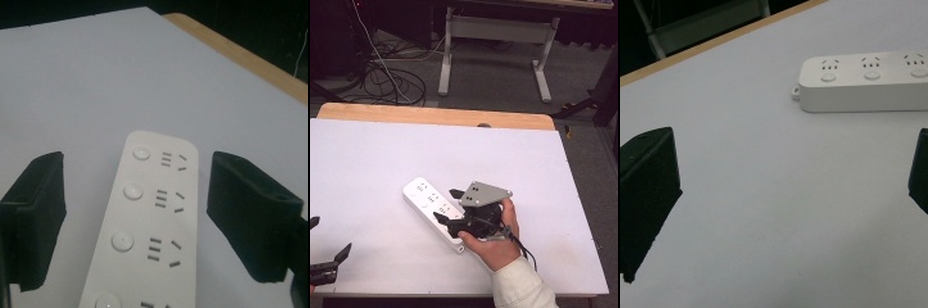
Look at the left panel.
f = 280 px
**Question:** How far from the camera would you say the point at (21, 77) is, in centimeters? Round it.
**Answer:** 34 cm.

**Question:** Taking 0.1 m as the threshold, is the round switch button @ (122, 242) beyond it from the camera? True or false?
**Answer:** True.

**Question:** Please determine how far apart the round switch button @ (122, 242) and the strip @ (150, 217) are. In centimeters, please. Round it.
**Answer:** 3 cm.

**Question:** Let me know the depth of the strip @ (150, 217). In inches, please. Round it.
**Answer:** 8 in.

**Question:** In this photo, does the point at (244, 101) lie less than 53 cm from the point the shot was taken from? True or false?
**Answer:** True.

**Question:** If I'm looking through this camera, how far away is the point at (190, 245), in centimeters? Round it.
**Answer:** 20 cm.

